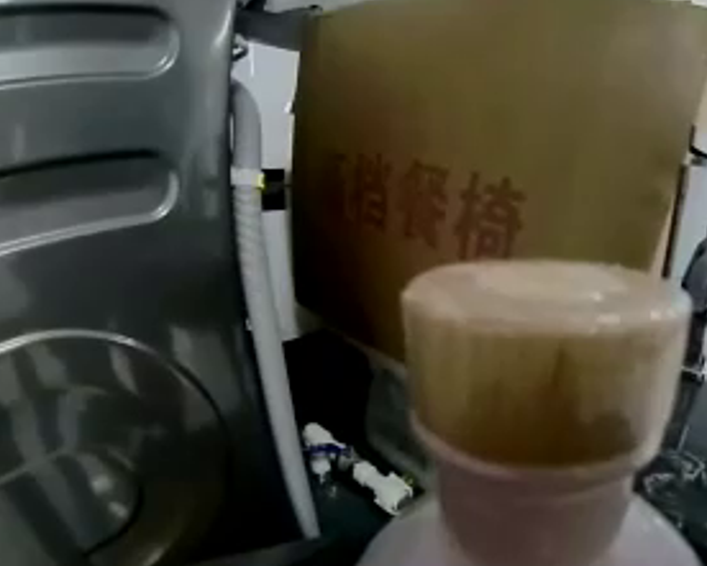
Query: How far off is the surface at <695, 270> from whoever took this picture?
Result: approximately 183 mm
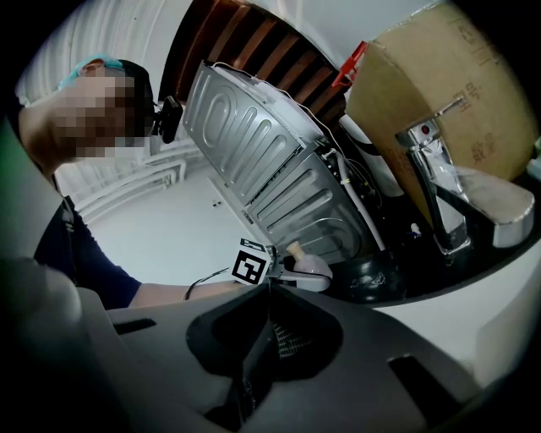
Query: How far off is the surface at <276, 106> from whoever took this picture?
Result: approximately 428 mm
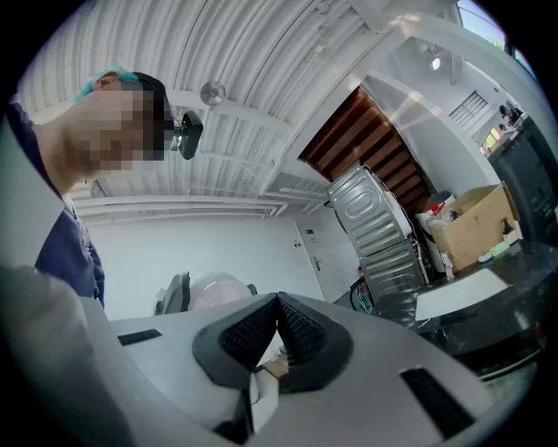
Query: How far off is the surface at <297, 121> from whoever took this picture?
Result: approximately 1274 mm
